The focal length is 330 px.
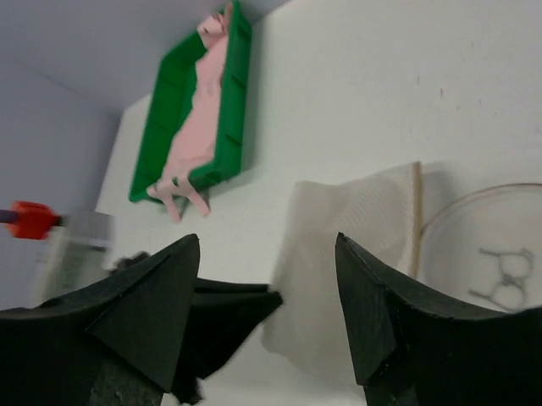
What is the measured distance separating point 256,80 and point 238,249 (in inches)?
12.31

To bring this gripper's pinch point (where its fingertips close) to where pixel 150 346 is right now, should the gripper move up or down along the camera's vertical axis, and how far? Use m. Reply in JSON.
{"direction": "down", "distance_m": 0.023}

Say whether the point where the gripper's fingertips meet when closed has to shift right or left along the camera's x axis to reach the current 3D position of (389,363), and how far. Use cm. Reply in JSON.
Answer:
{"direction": "right", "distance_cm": 3.1}

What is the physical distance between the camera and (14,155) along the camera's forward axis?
778mm

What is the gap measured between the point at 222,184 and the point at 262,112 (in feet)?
0.455

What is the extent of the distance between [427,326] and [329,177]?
37.1 cm

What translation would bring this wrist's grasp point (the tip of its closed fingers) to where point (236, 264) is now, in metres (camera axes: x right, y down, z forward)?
(-0.053, 0.071, 0.323)

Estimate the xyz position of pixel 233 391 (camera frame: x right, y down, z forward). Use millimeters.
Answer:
(-54, 232, 403)

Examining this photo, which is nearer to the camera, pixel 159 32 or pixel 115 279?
pixel 115 279

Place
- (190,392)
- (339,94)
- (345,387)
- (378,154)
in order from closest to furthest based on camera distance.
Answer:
(190,392), (345,387), (378,154), (339,94)

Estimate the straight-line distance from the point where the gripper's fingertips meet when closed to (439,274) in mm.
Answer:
224

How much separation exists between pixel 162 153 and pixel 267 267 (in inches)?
15.81

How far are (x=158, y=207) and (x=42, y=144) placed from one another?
425mm

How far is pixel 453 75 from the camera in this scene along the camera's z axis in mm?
363

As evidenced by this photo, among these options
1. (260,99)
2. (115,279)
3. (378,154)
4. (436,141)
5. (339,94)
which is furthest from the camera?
(260,99)

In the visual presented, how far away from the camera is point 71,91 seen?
91.2cm

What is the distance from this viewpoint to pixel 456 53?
37.0cm

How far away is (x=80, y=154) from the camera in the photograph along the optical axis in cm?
90.0

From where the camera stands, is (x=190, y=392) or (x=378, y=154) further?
(x=378, y=154)

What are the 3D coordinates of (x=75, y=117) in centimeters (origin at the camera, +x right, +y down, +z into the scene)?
(-55.6, -22.9, 90.8)

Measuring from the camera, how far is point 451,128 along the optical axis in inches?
13.55

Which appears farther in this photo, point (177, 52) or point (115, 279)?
point (177, 52)

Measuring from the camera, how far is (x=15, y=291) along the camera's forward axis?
72.6cm

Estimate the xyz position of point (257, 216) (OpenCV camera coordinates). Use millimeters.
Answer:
(-30, 21, 480)

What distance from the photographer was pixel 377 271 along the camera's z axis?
0.100 m

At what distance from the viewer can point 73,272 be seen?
177 millimetres

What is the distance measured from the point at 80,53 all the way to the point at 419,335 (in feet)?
3.142
